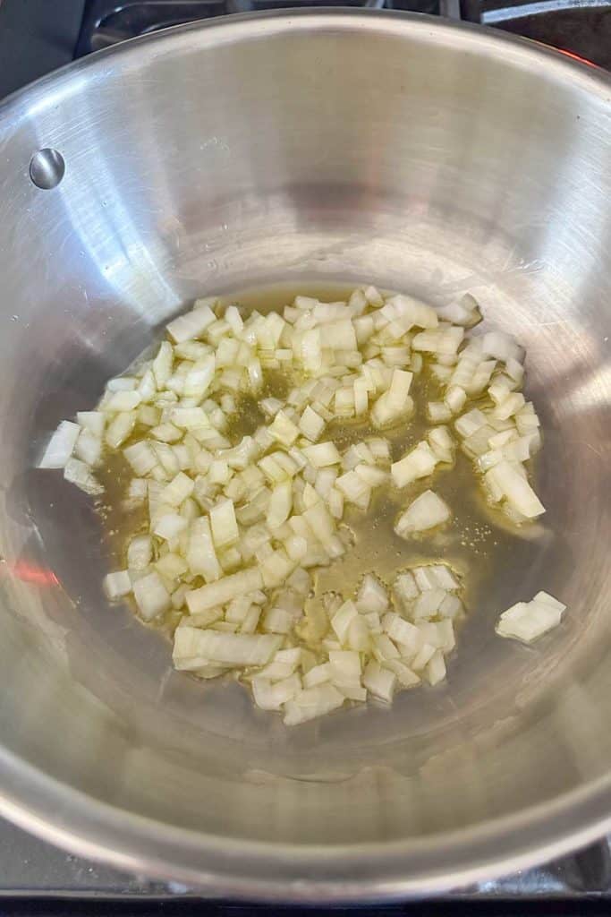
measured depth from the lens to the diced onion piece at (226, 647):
0.330 m
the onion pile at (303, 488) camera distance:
0.361 m
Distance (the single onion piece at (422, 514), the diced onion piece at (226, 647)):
0.081 m
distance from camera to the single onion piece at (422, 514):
0.356 m
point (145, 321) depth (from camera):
0.408 m
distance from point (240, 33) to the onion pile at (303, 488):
0.162 m
